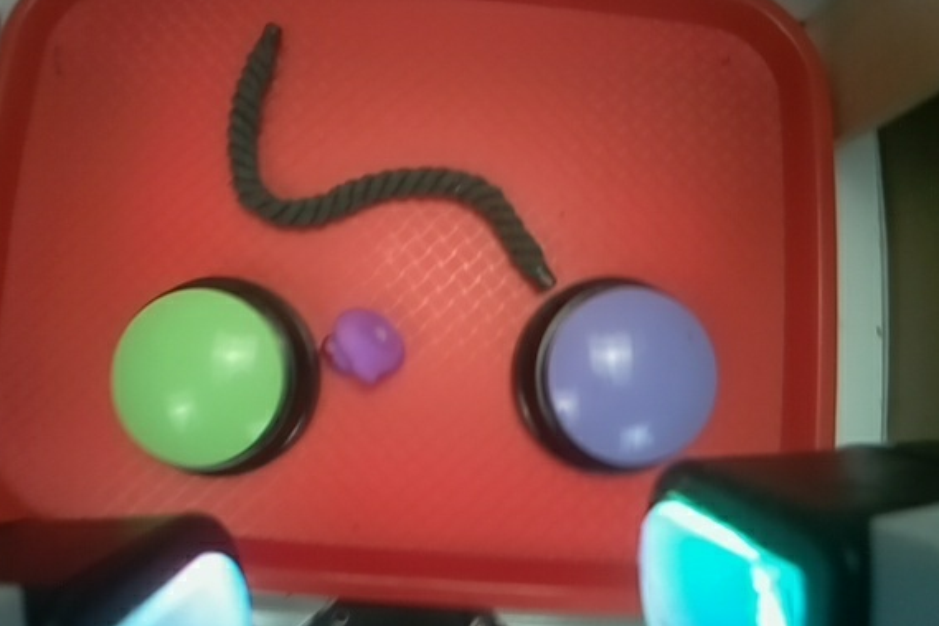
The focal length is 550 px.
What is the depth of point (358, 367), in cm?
22.4
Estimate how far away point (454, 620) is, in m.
0.236
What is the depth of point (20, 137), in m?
0.248
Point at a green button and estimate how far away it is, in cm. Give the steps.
Position in the image: (200, 375)
Endpoints: (143, 446), (253, 308)
Apparent span = √((253 − 143)² + (446 − 308)²) = 176 px
Physical span ≈ 7.3 cm
Depth = focal length × physical span / apparent span = 550 × 7.3 / 176 = 22.8 cm
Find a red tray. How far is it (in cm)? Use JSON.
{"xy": [644, 108], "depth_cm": 26.8}
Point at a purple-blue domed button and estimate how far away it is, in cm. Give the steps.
Position in the image: (614, 364)
Endpoints: (515, 374), (715, 374)
Apparent span = 715 − 515 = 200 px
Physical span ≈ 8.3 cm
Depth = focal length × physical span / apparent span = 550 × 8.3 / 200 = 22.8 cm
